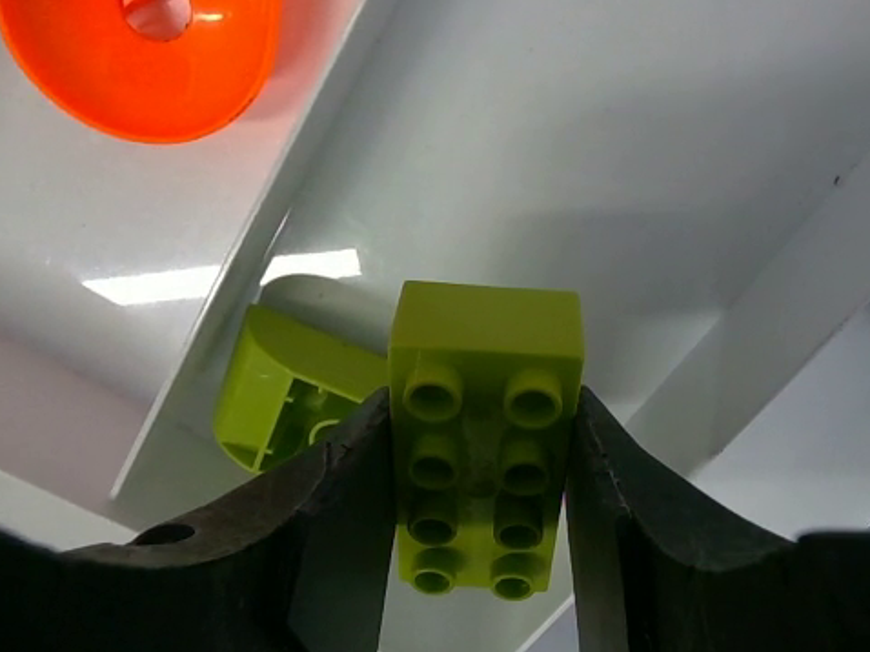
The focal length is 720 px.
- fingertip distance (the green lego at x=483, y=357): 34 mm
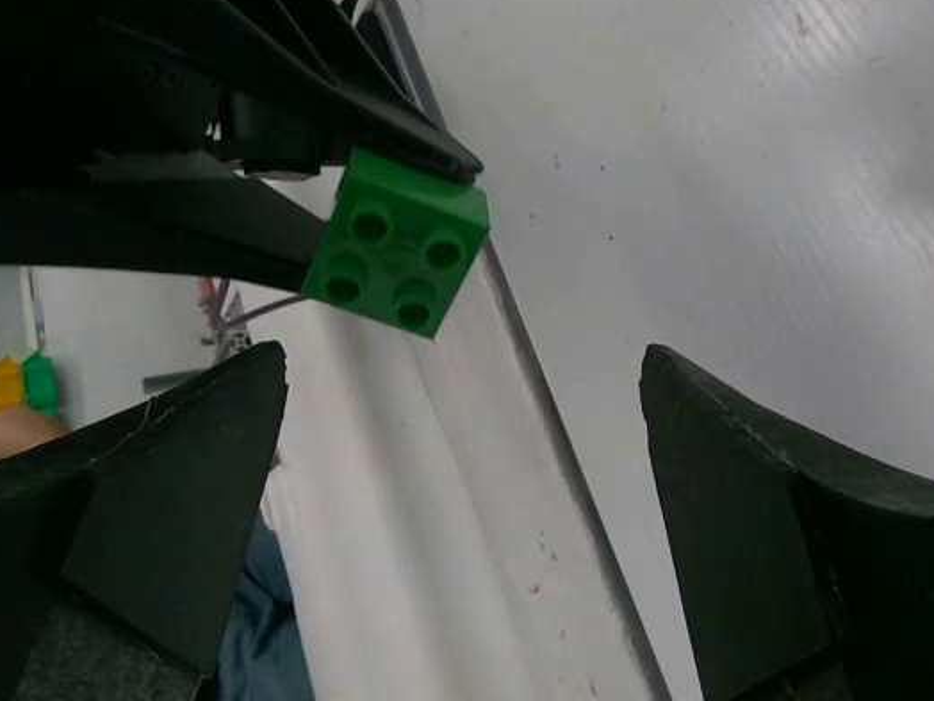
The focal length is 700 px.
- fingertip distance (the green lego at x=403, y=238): 28 mm
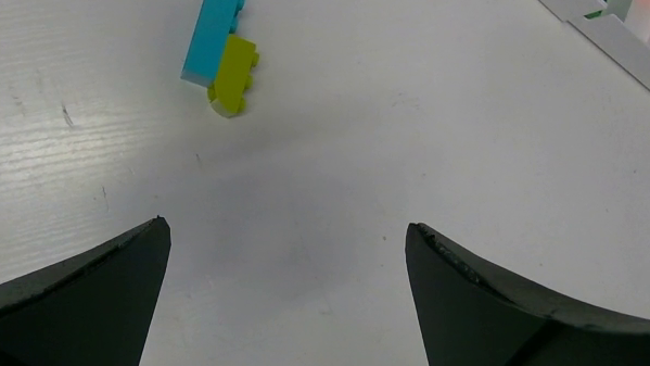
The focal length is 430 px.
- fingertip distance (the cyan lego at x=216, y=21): 169 mm
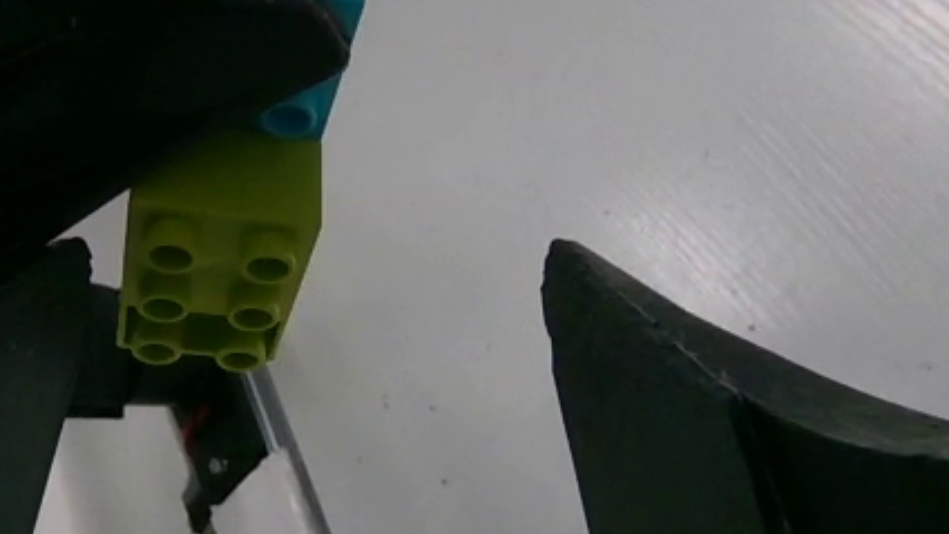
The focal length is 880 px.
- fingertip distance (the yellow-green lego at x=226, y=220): 18 mm
